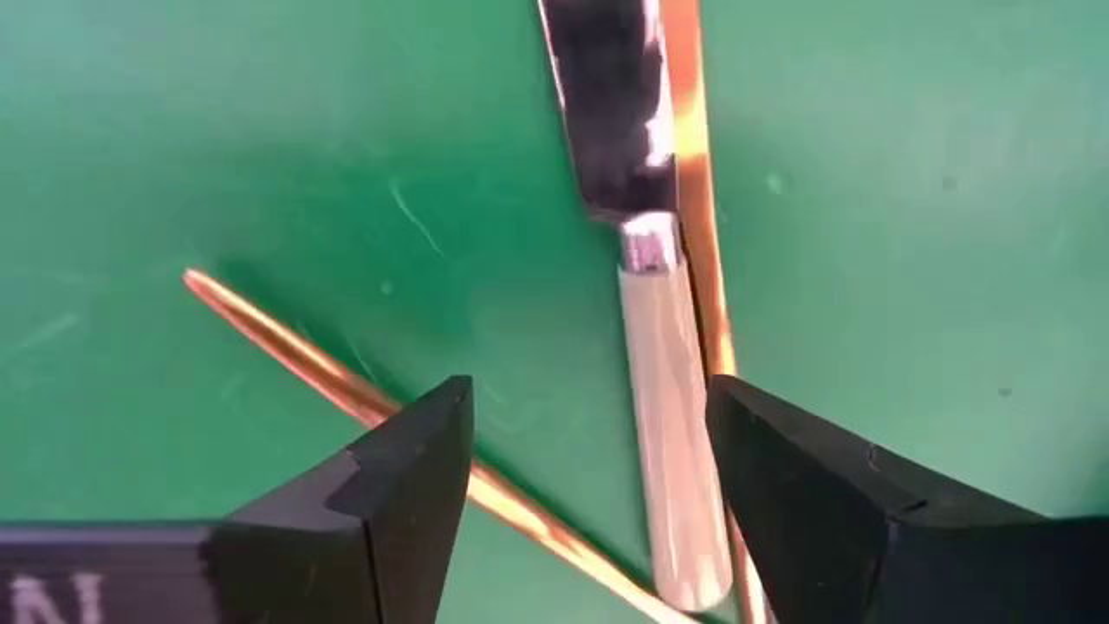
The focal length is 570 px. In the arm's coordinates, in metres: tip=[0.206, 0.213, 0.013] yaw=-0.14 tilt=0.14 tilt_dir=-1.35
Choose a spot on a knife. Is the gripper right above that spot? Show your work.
Knife: pixel (645, 312)
Where the gripper would land: (592, 356)
Offset right in the picture: about 0.010 m
Offset up in the picture: about 0.014 m
Picture right, in the arm's axes = (cos(yaw), sin(yaw)) = (cos(-0.14), sin(-0.14)) = (0.990, -0.140)
Picture up, in the arm's axes = (-sin(yaw), cos(yaw)) = (0.140, 0.990)
Move = offset right * picture right + offset up * picture up = 0.010 * (0.990, -0.140) + 0.014 * (0.140, 0.990) = (0.012, 0.012) m
Target = tip + move = (0.206, 0.213) + (0.012, 0.012) = (0.218, 0.225) m
Distance to move = sqrt(0.012^2 + 0.012^2) = 0.017 m
Lined up (within 0.02 m)? 0.017 < 0.02, so yes
